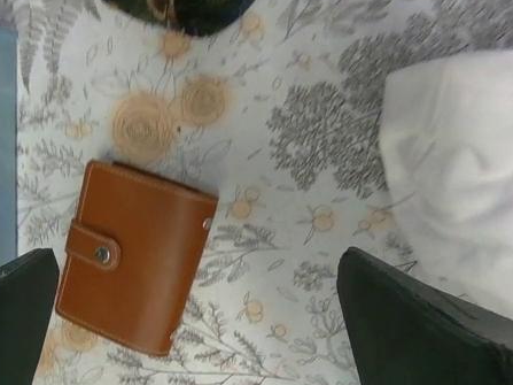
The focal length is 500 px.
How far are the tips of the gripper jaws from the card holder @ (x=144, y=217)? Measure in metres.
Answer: 0.143
